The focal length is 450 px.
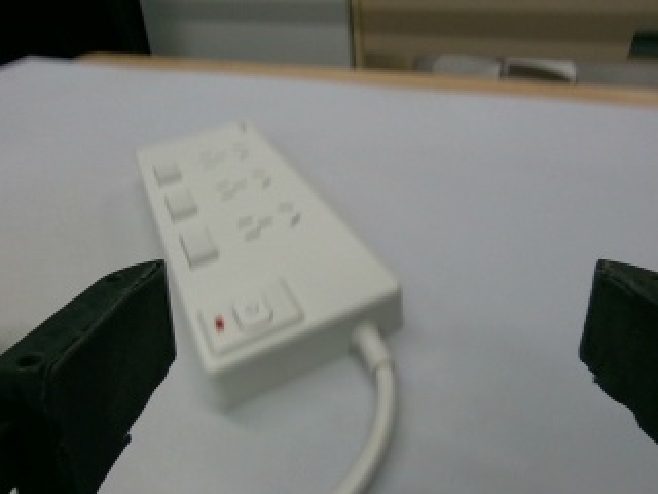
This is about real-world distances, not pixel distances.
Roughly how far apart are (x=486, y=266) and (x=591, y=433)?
3.60 inches

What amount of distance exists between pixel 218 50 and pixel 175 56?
0.756 ft

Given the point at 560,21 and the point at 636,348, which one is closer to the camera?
the point at 636,348

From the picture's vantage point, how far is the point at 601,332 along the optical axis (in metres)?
0.085

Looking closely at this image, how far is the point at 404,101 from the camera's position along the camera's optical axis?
0.400 meters

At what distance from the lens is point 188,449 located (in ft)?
0.550

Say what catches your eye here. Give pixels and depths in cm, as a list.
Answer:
- power strip (251, 248): 21.8 cm

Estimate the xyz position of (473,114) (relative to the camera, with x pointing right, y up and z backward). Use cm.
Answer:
(12.0, 10.9, -36.6)

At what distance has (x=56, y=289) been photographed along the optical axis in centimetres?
24.6

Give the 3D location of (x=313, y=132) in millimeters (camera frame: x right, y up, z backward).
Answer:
(-13, 94, -367)

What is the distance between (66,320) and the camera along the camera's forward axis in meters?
0.070

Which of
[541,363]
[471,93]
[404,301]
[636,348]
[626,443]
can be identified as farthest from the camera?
[471,93]

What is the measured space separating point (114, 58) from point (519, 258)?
687 millimetres

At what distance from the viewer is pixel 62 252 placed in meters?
0.273

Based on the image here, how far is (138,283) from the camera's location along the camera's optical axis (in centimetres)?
8.2

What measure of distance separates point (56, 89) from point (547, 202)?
0.554m

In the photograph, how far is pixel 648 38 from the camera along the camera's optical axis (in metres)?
1.180

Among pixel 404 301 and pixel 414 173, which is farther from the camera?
pixel 414 173
